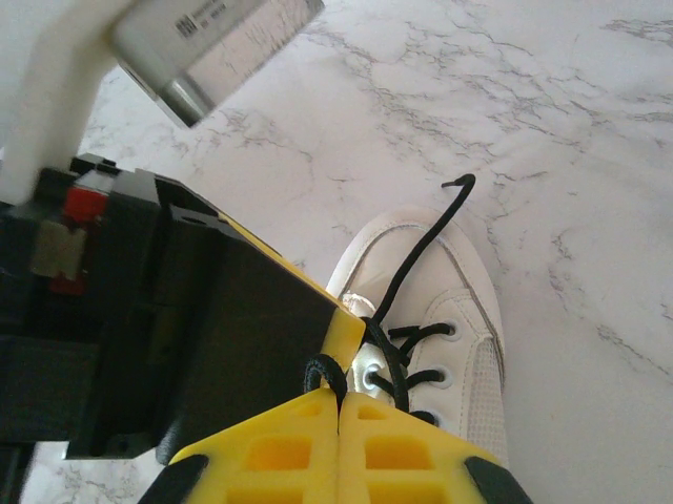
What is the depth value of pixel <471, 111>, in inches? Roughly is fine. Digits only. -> 11
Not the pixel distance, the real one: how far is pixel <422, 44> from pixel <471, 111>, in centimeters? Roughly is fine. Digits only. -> 10
